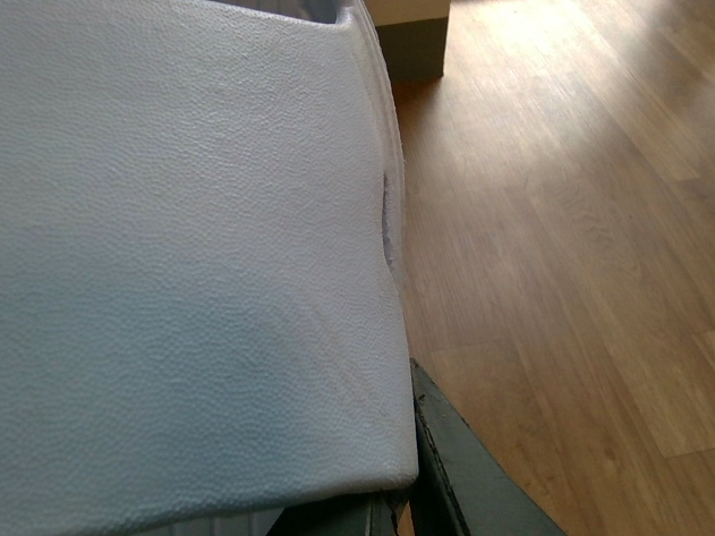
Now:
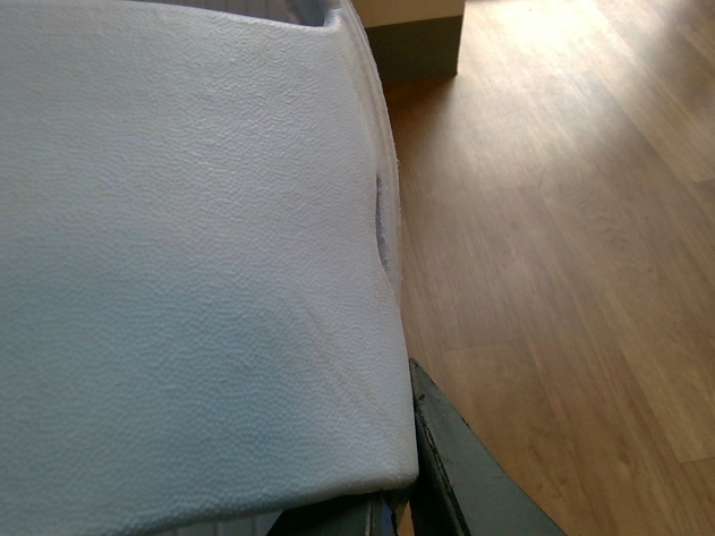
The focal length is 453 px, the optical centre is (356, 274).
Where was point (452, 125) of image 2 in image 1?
[439, 126]
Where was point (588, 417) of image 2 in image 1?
[575, 415]
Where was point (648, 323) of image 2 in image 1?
[633, 321]
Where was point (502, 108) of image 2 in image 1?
[488, 109]
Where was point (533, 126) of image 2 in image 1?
[518, 126]
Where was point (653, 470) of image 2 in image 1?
[638, 466]
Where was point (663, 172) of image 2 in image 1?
[646, 172]
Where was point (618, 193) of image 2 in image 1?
[602, 192]
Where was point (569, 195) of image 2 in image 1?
[554, 195]
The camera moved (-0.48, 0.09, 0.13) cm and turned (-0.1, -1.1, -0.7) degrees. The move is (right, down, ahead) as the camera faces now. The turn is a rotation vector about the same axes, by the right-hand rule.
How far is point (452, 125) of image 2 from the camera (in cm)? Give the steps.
In image 1: (439, 126)
Lens distortion: small
Corrected for the turn = (439, 126) rotated by (0.1, 1.1, 0.7) degrees = (450, 126)
Shift in x = 450 - 452 = -2 px, too small to triangulate
Estimated depth ≈ 79.5 cm
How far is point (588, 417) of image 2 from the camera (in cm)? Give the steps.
In image 1: (575, 415)
Lens distortion: small
Corrected for the turn = (575, 415) rotated by (0.1, 1.1, 0.7) degrees = (584, 418)
Shift in x = 584 - 588 = -4 px, too small to triangulate
Estimated depth ≈ 49.3 cm
